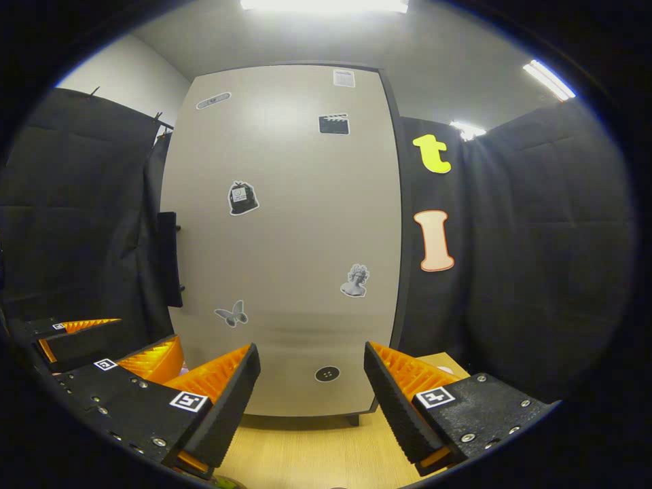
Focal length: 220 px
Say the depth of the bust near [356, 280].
29 cm

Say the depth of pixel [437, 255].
86 cm

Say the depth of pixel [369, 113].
29 cm

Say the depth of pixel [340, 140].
29 cm

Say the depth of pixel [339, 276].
29 cm

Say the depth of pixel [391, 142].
30 cm

